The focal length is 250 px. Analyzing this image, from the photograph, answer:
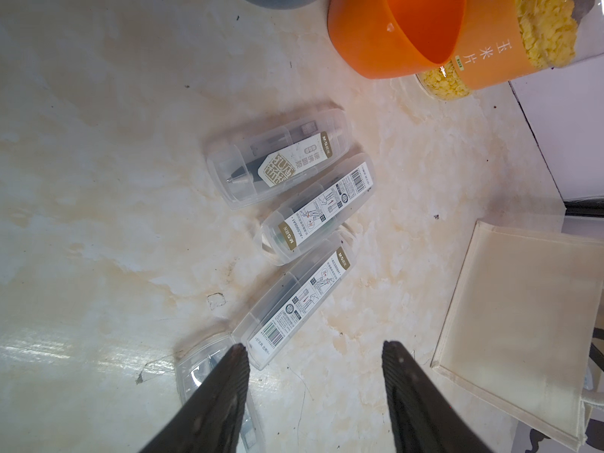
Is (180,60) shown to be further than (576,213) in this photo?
No

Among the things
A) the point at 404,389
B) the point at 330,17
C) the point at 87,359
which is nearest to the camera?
the point at 404,389

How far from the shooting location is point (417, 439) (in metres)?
0.072

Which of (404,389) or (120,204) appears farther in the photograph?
(120,204)

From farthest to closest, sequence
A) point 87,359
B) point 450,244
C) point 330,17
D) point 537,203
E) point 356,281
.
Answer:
1. point 537,203
2. point 450,244
3. point 356,281
4. point 330,17
5. point 87,359

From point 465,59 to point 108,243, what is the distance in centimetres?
34.8

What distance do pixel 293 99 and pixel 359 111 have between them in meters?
0.079

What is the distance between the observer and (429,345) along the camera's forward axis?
36.9cm

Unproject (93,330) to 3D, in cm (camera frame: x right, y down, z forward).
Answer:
(-13.0, 6.1, 16.7)

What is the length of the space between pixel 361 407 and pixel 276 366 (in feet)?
0.457

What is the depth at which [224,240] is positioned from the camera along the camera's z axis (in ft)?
0.664

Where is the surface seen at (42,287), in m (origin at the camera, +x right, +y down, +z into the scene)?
(-0.148, 0.033, 0.153)

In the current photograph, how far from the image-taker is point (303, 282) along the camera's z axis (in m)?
0.222

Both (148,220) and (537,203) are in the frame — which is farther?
(537,203)

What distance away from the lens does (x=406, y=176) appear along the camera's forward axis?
0.309 meters

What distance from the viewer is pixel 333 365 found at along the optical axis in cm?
27.4

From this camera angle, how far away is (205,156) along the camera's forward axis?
18.9 centimetres

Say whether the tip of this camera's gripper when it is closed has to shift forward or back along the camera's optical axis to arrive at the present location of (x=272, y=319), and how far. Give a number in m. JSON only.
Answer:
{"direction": "forward", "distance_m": 0.114}

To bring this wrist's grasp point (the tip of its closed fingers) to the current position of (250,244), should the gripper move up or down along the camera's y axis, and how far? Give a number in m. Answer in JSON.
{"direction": "up", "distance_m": 0.034}

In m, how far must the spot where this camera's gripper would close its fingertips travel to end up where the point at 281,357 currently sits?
0.159

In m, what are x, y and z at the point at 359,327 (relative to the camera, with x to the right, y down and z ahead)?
(0.067, 0.107, 0.289)

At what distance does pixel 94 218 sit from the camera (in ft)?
0.528

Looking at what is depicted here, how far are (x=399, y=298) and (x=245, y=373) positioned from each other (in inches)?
10.70

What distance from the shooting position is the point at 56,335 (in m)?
0.158

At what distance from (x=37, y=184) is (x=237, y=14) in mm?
168

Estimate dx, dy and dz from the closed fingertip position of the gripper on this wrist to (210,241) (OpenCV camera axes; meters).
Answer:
(-0.074, -0.037, 0.100)

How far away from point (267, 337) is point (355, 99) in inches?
8.93
